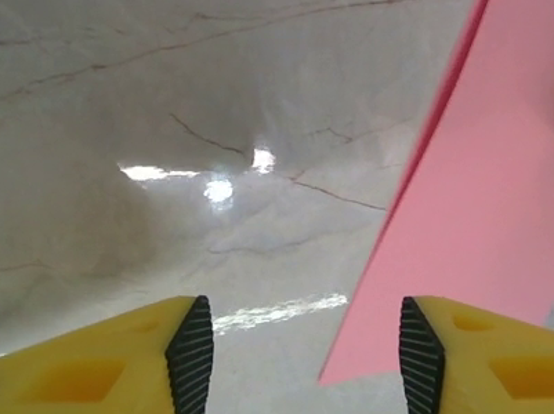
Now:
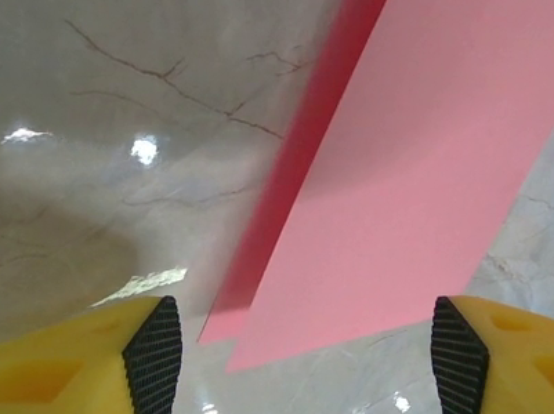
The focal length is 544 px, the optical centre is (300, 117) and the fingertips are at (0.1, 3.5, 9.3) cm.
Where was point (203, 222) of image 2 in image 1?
[272, 268]
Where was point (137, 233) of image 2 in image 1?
[219, 276]
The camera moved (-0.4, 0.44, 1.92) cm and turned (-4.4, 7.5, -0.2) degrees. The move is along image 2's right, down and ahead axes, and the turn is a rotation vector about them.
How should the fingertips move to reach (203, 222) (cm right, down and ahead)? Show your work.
Match in image 1: (272, 268)
Lens distortion: small
Corrected for the turn = (272, 268) rotated by (4.4, -7.5, 0.2) degrees = (200, 226)
Shift in y = 226 - 222 = 4 px, too small to triangulate
Depth by eye: about 9.8 cm
Right of the camera = (x - centre x) * depth / focal length = (203 - 300) * 9.8 / 544 = -1.7 cm
Down from the camera = (y - centre y) * depth / focal length = (222 - 117) * 9.8 / 544 = 1.9 cm
Offset = (right, down, depth) - fingertips = (-1.7, 1.9, 9.8) - (0.1, 3.5, 9.3) = (-1.8, -1.6, 0.5) cm
Between the fingers? maybe
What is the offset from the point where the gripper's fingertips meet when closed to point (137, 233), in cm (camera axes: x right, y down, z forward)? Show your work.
Match in image 1: (219, 276)
Lens distortion: small
Corrected for the turn = (219, 276) rotated by (4.4, -7.5, 0.2) degrees = (146, 235)
Shift in x = 146 - 137 = 9 px, too small to triangulate
Depth by eye: about 9.0 cm
Right of the camera = (x - centre x) * depth / focal length = (137 - 300) * 9.0 / 544 = -2.7 cm
Down from the camera = (y - centre y) * depth / focal length = (233 - 117) * 9.0 / 544 = 1.9 cm
Offset = (right, down, depth) - fingertips = (-2.7, 1.9, 9.0) - (0.1, 3.5, 9.3) = (-2.8, -1.6, -0.3) cm
Between the fingers? maybe
